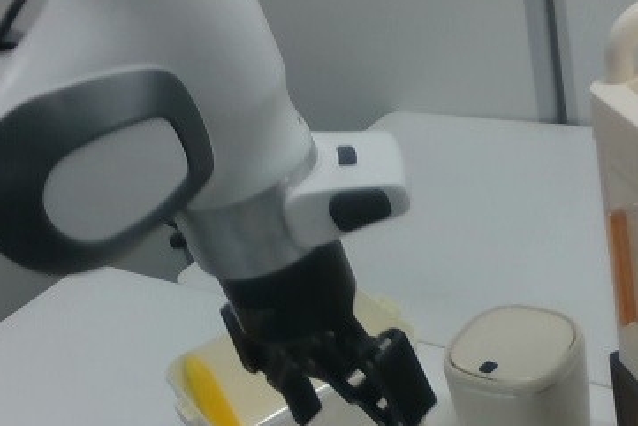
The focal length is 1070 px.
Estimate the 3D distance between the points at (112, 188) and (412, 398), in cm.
23.8
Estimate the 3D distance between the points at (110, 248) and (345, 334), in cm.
16.9
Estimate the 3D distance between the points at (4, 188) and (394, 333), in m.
0.237
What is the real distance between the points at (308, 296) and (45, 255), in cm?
15.9
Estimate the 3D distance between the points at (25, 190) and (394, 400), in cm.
24.8
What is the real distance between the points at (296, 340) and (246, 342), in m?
0.095
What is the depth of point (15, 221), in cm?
48.2
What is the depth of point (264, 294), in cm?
59.6
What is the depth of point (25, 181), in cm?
47.4
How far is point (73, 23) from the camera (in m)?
0.488
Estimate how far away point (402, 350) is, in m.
0.618
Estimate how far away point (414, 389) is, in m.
0.641
